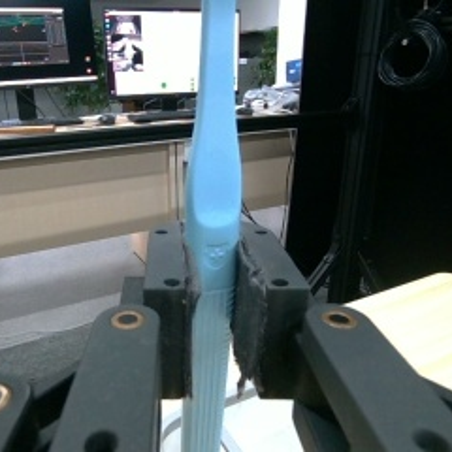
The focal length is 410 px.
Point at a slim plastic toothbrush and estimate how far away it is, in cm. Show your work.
Pixel: (215, 164)
Edge pixels: (185, 225), (238, 227)
Size in pixels = √((238 − 185)² + (227 − 225)²) = 53 px
Actual size ≈ 1.2 cm
Depth = focal length × actual size ÷ size in pixels = 410 × 1.2 ÷ 53 = 9.3 cm
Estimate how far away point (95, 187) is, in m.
1.481
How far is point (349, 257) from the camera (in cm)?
139.3
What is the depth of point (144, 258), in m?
2.046
